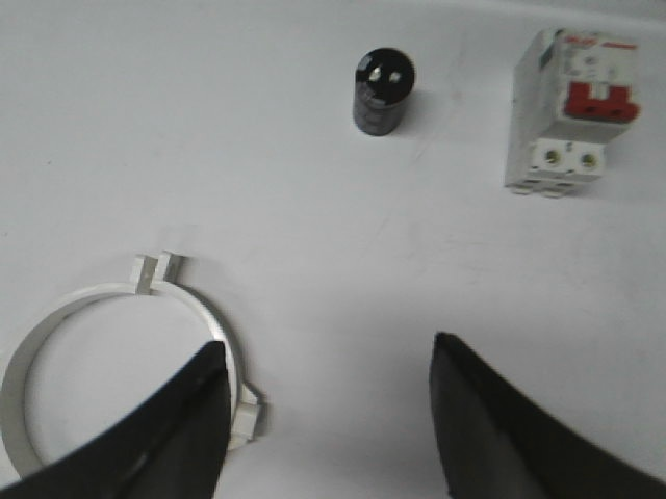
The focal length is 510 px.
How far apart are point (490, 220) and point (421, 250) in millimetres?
43

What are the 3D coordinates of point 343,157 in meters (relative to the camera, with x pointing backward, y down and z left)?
(-0.298, -0.047, -0.008)

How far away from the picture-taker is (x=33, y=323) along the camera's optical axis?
263 mm

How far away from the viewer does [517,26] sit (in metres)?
0.307

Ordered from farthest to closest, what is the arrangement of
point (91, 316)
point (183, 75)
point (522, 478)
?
point (183, 75) → point (91, 316) → point (522, 478)

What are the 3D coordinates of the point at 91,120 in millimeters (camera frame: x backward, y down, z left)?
(-300, -68, 138)

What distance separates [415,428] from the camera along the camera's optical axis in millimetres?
272

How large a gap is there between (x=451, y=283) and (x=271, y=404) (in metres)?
0.118

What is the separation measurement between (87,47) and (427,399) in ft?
0.924

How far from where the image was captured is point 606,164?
0.298 meters

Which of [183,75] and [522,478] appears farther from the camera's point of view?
[183,75]

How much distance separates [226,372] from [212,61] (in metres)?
0.246

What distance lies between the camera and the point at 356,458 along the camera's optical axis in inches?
10.59

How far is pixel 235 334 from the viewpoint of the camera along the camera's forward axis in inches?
11.01

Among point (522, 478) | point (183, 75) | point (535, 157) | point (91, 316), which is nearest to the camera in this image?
point (522, 478)

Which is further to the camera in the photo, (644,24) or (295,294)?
(644,24)

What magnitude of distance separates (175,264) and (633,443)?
264 mm

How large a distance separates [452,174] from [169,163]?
0.536 feet

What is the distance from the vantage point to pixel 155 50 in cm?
30.8

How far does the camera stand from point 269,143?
299 mm

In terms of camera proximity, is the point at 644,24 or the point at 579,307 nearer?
the point at 579,307

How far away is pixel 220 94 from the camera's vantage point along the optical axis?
0.304m

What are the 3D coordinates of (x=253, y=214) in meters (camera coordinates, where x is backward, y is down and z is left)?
(-0.292, -0.013, 0.043)
